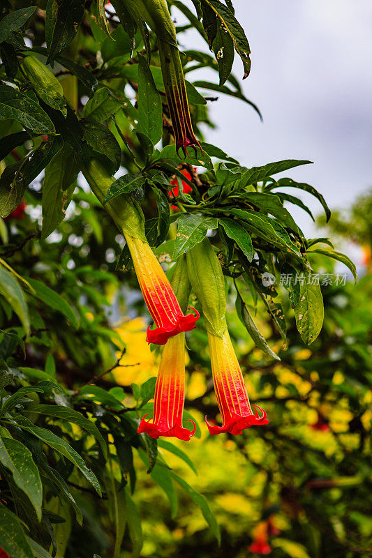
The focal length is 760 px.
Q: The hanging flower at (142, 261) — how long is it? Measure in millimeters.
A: My estimate is 191 millimetres.
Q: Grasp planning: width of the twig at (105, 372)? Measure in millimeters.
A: Maybe 5 millimetres.
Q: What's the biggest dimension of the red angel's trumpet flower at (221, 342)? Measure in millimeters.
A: About 198 millimetres.
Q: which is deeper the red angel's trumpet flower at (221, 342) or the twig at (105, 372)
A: It would be the twig.
